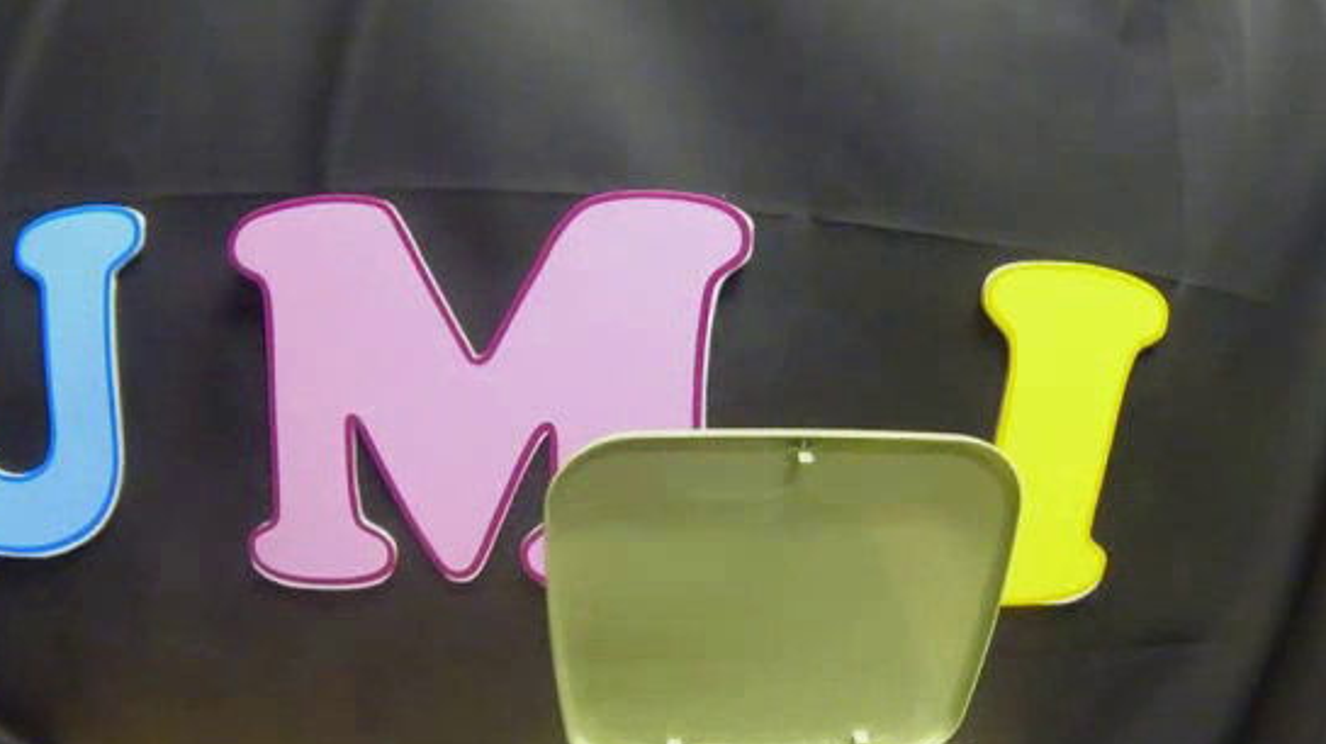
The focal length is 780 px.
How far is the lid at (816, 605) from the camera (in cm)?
34.3
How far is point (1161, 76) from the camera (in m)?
0.490
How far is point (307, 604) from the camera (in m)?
0.515
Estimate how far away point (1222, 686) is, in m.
0.658
